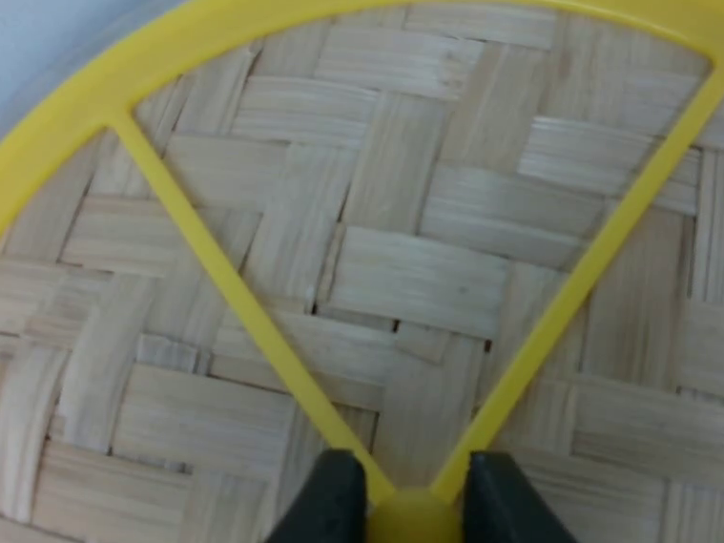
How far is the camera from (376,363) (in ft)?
0.413

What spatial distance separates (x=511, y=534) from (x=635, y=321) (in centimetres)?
4.5

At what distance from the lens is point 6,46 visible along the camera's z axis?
261mm

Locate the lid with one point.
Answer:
[411, 276]

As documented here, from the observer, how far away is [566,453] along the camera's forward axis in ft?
0.384

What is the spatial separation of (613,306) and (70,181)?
9.3cm

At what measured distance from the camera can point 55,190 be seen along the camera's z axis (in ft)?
0.494

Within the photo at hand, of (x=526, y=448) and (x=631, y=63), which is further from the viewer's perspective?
(x=631, y=63)

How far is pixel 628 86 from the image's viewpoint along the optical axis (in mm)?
138

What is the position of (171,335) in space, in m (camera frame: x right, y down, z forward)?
(-0.029, 0.010, 0.132)

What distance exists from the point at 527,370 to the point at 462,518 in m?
0.023

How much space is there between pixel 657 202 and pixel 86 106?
0.097 metres

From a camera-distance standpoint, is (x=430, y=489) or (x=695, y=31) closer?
(x=430, y=489)

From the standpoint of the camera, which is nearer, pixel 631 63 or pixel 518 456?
pixel 518 456

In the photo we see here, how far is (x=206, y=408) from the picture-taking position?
127mm

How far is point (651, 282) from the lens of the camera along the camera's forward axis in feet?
0.407

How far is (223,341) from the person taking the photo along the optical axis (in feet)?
0.425

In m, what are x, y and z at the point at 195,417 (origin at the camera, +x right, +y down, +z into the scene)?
(-0.024, 0.021, 0.127)
